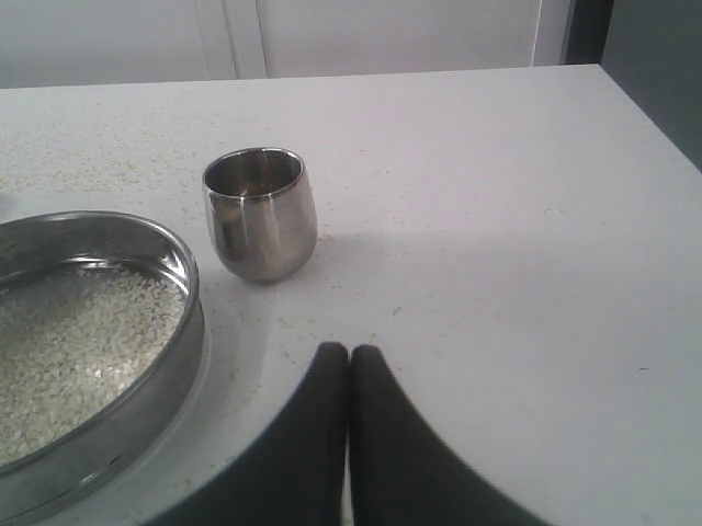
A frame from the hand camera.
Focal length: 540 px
Identify whichever of the spot at pixel x=206, y=118 and the cup seen at x=260, y=214 lies farther from the camera.
spot at pixel x=206, y=118

So how far away from us is the sieve seen at x=176, y=362 in this picture, in centimetres?
29.0

Say the depth of the spot at pixel x=445, y=282. Use centimetres.
38.1

I'm wondering how far the spot at pixel x=445, y=282 is from the cup seen at x=260, y=214. Use centimetres.
13.7

